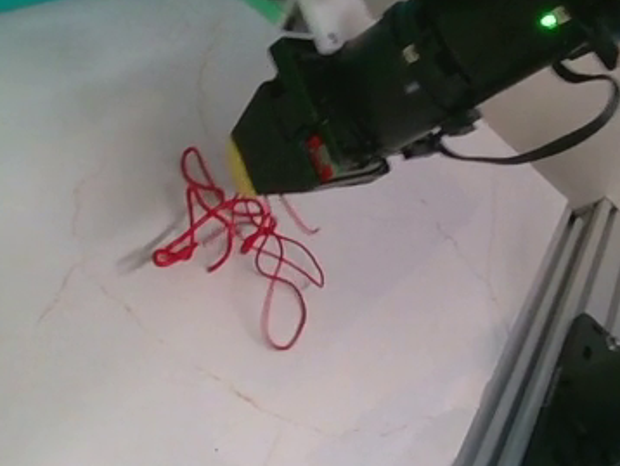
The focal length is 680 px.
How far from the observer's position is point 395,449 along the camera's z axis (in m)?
0.387

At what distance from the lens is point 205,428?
333 mm

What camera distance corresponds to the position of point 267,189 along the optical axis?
335 millimetres

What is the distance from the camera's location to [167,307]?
36.1 centimetres

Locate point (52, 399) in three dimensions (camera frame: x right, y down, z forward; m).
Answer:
(-0.114, 0.074, 0.303)

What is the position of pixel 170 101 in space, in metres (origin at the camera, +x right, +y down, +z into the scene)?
(-0.093, -0.088, 0.453)

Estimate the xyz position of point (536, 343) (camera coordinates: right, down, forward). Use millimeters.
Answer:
(170, 83, 513)

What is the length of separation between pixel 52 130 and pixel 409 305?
25.1 cm

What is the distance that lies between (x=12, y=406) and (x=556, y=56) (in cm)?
26.5

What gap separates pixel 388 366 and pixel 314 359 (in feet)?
0.178

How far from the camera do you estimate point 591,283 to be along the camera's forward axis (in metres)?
0.606

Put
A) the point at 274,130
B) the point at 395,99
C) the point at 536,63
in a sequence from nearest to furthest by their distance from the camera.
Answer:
the point at 536,63
the point at 395,99
the point at 274,130

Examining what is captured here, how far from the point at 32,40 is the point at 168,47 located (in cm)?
9.8

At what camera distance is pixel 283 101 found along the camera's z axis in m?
0.301

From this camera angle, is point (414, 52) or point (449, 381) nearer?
point (414, 52)

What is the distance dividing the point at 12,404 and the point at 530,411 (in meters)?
0.332

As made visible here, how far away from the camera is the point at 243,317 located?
38.4 centimetres

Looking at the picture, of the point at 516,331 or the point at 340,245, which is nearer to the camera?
the point at 340,245

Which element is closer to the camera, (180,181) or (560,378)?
(180,181)

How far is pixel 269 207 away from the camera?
0.444 metres

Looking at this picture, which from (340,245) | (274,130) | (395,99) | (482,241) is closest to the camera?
(395,99)

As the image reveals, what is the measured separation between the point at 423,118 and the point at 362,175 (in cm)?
4.0

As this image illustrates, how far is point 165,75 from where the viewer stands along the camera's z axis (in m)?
0.466
